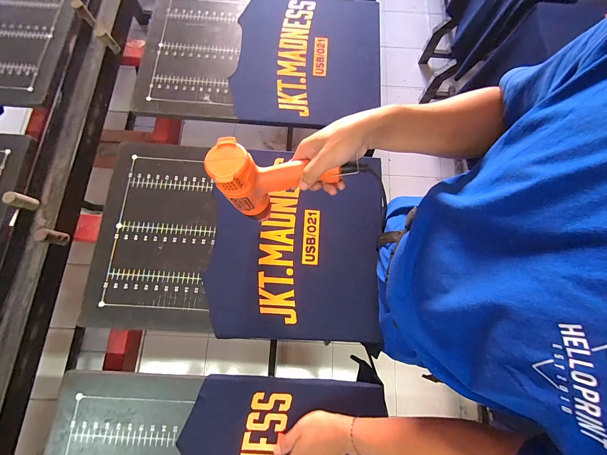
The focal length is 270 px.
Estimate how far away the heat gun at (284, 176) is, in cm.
41.5
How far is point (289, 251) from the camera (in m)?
0.55
